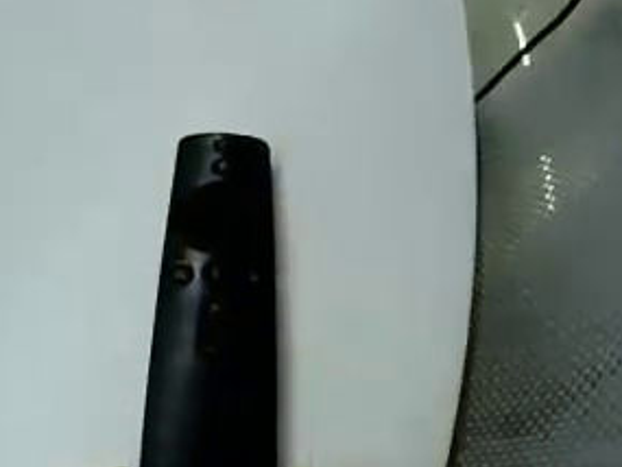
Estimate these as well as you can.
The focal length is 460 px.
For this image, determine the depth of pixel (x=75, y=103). 20.0 centimetres
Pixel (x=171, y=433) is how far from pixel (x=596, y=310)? 15.0 centimetres
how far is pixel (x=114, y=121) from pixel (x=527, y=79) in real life 21.4 centimetres
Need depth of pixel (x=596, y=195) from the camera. 16.4 centimetres
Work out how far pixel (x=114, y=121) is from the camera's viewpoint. 19.5 centimetres
